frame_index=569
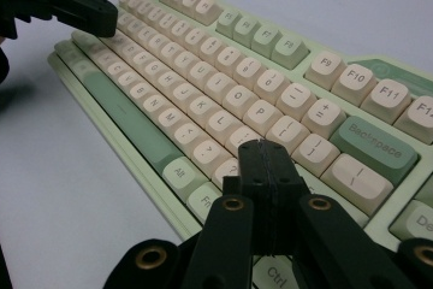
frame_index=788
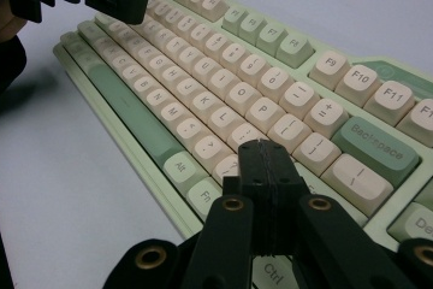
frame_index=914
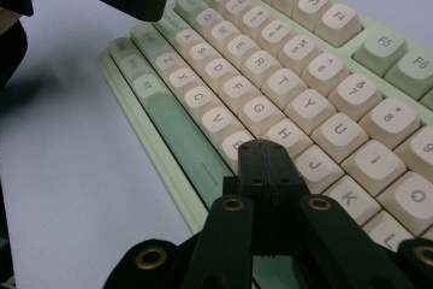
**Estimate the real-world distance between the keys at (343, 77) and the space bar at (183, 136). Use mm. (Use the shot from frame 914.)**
82

